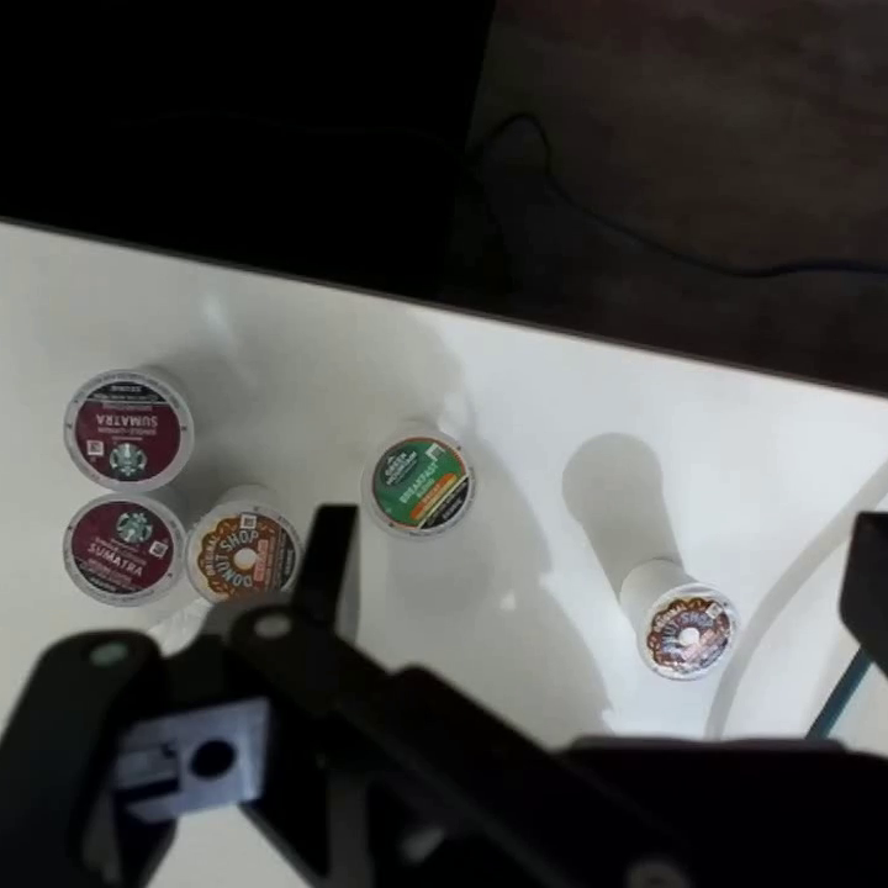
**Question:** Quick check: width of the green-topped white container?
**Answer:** 4.8 cm

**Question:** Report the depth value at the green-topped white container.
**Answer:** 38.4 cm

